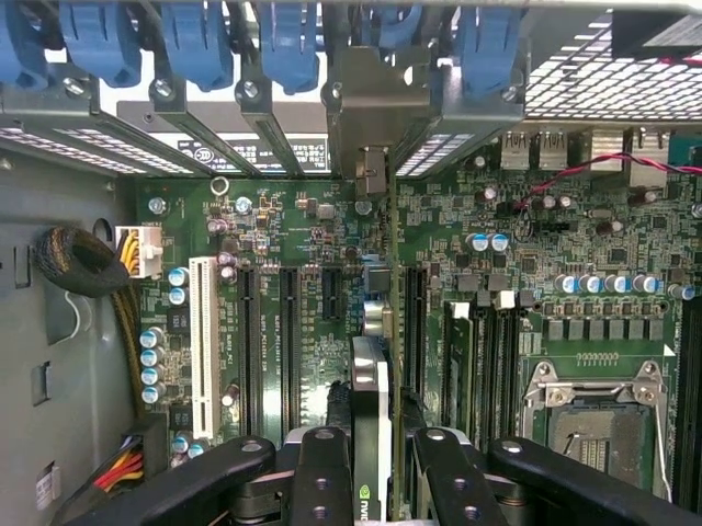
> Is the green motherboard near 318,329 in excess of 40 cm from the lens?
No
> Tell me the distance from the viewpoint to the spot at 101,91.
About 10.1 cm
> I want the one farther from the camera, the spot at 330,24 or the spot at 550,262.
The spot at 550,262
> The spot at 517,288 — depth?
About 21.6 cm
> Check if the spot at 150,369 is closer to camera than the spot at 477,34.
No
